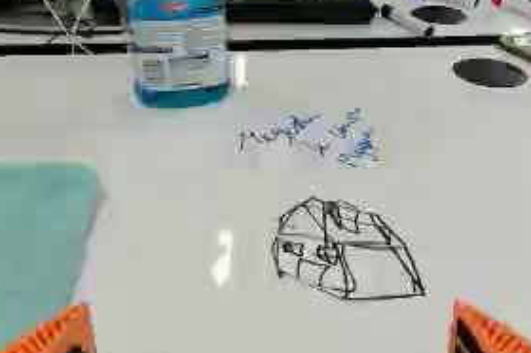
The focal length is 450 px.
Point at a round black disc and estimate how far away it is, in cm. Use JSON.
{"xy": [490, 73], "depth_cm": 58.4}
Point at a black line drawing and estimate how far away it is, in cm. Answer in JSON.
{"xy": [347, 253], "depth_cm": 33.8}
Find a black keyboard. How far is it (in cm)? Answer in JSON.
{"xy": [306, 6], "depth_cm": 70.8}
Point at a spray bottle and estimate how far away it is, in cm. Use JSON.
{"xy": [177, 29], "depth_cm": 46.1}
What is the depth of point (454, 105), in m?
0.52
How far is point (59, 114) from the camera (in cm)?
50.2
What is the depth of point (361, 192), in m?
0.40
